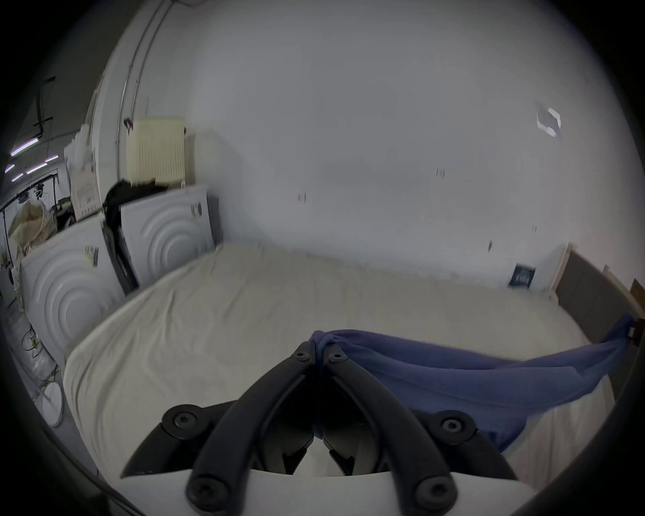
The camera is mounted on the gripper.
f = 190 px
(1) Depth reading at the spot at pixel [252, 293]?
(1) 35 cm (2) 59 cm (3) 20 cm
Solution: 2
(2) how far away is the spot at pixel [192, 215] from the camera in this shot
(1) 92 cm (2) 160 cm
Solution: 1
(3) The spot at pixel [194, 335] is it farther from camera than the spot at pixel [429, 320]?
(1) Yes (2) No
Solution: 2
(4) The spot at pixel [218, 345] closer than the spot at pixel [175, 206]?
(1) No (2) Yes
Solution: 2
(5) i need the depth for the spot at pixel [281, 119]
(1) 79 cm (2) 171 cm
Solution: 1
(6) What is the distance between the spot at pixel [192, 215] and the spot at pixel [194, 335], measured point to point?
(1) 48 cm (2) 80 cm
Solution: 2
